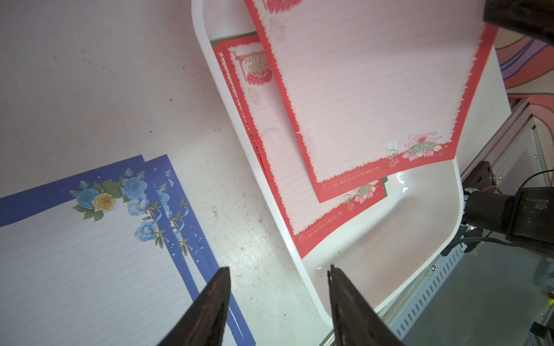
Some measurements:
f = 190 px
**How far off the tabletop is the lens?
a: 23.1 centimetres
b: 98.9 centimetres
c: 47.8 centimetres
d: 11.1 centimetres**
a

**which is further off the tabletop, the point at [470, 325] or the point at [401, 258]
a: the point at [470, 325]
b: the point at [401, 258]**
b

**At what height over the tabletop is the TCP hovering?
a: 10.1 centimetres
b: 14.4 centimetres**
b

